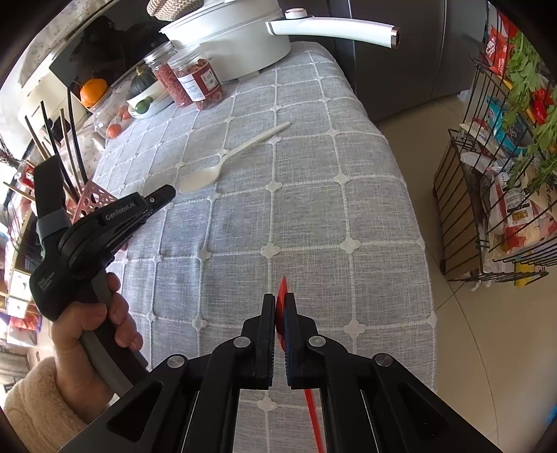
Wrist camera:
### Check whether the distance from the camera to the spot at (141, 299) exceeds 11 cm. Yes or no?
Yes.

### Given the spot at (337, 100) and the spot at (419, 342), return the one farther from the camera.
Farther: the spot at (337, 100)

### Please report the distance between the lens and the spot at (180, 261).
Looks like 21.9 cm.

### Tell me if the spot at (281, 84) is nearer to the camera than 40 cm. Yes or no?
Yes.

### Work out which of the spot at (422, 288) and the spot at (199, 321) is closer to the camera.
The spot at (422, 288) is closer to the camera.

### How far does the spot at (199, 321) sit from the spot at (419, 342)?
Around 19.9 cm, point to point.

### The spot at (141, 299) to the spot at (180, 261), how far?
Just about 7.7 cm.

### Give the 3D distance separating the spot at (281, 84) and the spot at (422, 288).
Somewhere around 34.8 cm.

